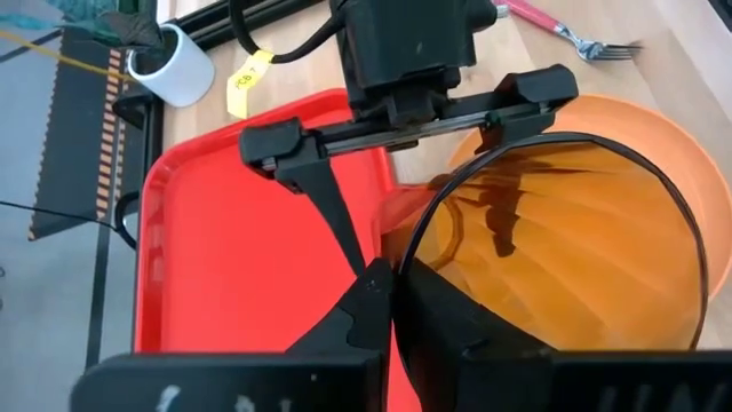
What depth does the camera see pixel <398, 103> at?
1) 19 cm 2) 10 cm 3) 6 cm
1
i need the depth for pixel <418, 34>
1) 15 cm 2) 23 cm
1
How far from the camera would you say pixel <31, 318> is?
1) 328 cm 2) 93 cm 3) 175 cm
3
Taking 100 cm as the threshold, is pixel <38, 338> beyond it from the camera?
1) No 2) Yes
2
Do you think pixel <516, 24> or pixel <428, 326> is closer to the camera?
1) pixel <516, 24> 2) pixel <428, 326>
2
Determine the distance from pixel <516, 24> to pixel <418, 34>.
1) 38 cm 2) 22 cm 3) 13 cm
1
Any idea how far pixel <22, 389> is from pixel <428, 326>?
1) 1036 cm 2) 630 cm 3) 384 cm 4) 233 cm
4
